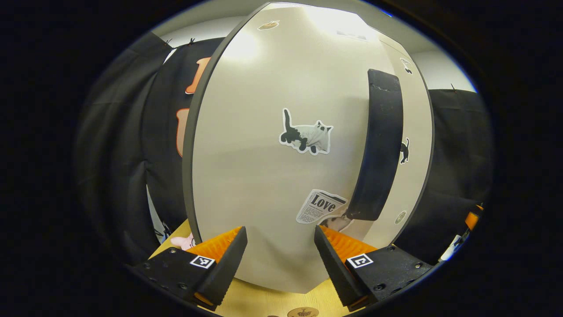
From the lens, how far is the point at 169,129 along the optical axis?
54.0cm

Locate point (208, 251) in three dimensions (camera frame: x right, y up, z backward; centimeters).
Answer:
(-5.8, -8.2, -8.0)

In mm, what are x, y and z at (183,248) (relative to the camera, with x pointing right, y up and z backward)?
(-292, -301, -264)

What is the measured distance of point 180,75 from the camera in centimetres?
48.5

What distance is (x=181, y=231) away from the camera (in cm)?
41.6

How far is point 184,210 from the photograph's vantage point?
629 millimetres

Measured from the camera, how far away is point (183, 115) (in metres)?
0.53

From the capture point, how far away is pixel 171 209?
599 millimetres

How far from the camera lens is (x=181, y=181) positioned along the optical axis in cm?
60.2

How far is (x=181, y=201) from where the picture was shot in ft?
2.03

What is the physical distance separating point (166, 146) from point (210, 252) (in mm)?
734

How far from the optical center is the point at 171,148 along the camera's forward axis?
560mm

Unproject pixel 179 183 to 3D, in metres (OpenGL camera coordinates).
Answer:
(-0.541, -0.135, -0.601)
